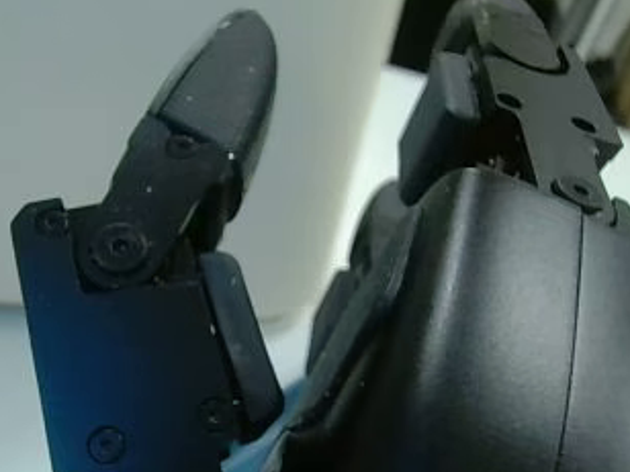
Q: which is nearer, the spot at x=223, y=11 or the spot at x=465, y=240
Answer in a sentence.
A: The nearer to the camera, of the spot at x=223, y=11 and the spot at x=465, y=240, is the spot at x=465, y=240.
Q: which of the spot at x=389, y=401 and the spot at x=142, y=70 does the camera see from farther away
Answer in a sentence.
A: Between the spot at x=389, y=401 and the spot at x=142, y=70, the more distant from the lens is the spot at x=142, y=70.
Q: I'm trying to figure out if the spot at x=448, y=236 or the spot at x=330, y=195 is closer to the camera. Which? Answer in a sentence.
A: Of the spot at x=448, y=236 and the spot at x=330, y=195, the camera is closer to the spot at x=448, y=236.
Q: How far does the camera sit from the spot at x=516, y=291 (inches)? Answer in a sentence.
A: Measured from the camera, the spot at x=516, y=291 is 2.8 inches away.
